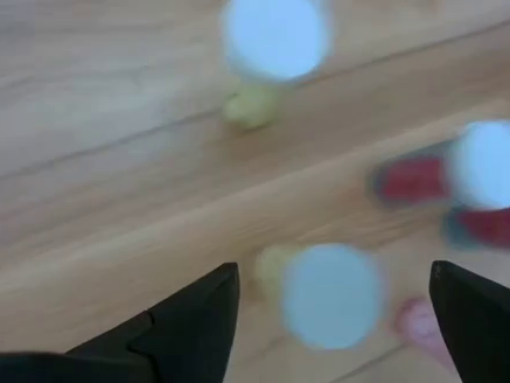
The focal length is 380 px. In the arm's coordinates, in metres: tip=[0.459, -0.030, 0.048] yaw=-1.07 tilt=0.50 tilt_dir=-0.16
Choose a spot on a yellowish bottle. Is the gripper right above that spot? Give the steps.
Yellowish bottle: at (327, 296)
Spot straight below the gripper: (334, 279)
Error right in the image ~ -0.009 m
Error up in the image ~ -0.002 m
Image right, in the arm's axes = (cos(yaw), sin(yaw)) = (cos(-1.07), sin(-1.07)) = (0.480, -0.877)
Image up, in the arm's axes = (-sin(yaw), cos(yaw)) = (0.877, 0.480)
Move = error right * image right + error up * image up = -0.009 * (0.480, -0.877) + (-0.002) * (0.877, 0.480) = (-0.006, 0.007) m
Goal = tip + move = (0.459, -0.030) + (-0.006, 0.007) = (0.453, -0.023) m
Distance to move = sqrt((-0.006)**2 + 0.007**2) = 0.009 m
Lined up (within 0.02 m)? 0.009 < 0.02, so yes
